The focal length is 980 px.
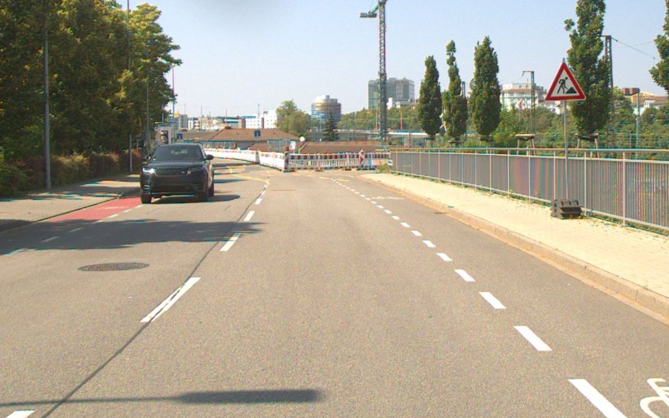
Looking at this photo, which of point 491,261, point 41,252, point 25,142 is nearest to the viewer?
point 491,261

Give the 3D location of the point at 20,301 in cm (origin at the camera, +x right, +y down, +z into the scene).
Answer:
(-319, 89, 1033)

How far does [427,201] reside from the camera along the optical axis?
1095 inches

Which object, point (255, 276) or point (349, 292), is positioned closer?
point (349, 292)

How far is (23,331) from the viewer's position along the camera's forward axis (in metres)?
8.57

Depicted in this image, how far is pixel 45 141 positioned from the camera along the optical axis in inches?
1650

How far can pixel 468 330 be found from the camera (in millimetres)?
8327

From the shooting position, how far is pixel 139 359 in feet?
23.7

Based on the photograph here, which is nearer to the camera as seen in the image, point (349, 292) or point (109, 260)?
point (349, 292)

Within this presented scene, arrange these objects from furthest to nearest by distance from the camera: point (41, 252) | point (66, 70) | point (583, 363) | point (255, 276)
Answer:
point (66, 70), point (41, 252), point (255, 276), point (583, 363)

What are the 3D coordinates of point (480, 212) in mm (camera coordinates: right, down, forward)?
(3190, 81, 21150)

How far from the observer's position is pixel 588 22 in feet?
82.4

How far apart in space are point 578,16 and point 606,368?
19.8m

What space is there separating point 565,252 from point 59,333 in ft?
24.4

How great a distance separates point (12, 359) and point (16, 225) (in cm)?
1407

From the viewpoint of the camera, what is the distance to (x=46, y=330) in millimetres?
8532

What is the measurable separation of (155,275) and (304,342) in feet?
15.3

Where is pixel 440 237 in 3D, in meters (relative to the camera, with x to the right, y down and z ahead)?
(1.85, 0.47, 16.93)

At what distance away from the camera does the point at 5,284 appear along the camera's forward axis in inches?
466

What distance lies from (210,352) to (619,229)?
10.2 m

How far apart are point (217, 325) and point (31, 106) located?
2810 cm

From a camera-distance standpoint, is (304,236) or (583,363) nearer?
(583,363)

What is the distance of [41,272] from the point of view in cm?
1293
